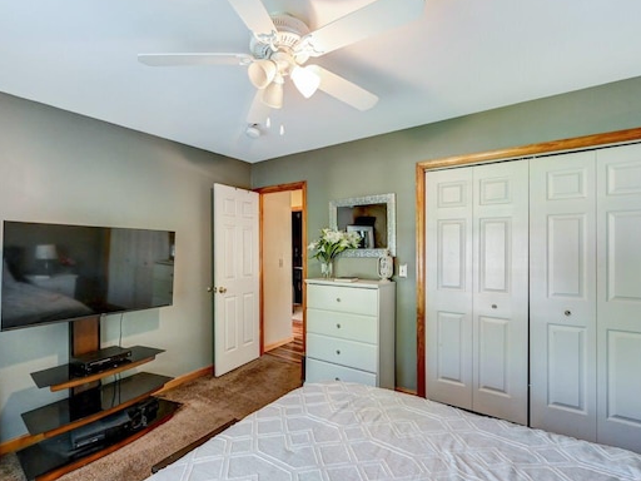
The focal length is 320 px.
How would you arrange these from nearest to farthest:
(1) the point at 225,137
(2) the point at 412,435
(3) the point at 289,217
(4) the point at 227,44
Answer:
1. (2) the point at 412,435
2. (4) the point at 227,44
3. (1) the point at 225,137
4. (3) the point at 289,217

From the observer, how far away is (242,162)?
12.8 feet

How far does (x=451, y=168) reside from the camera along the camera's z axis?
2778mm

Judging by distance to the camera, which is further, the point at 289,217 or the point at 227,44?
the point at 289,217

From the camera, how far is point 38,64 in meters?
1.81

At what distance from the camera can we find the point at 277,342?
177 inches

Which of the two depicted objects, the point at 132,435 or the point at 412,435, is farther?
the point at 132,435

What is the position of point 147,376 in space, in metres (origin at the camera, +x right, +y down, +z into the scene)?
(-1.51, 1.18, 2.69)

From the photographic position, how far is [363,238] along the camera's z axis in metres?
3.21

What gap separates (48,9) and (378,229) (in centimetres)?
264

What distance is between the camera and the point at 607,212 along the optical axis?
2.21 metres

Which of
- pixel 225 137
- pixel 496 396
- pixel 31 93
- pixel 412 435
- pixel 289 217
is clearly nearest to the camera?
pixel 412 435

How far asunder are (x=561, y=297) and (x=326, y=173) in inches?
90.4

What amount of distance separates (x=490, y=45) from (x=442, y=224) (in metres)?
1.38

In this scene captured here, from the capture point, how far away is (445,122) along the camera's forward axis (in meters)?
2.79

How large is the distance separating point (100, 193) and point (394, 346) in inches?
114

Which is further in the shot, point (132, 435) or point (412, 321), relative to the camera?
point (412, 321)

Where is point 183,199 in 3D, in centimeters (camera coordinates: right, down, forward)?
(-142, -42, 326)

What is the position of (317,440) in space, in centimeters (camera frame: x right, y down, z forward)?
(-2, 78, 123)

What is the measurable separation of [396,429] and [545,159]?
2.20m

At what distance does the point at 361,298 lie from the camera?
276cm

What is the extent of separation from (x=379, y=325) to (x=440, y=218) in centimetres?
105

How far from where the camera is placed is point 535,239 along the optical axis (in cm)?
243
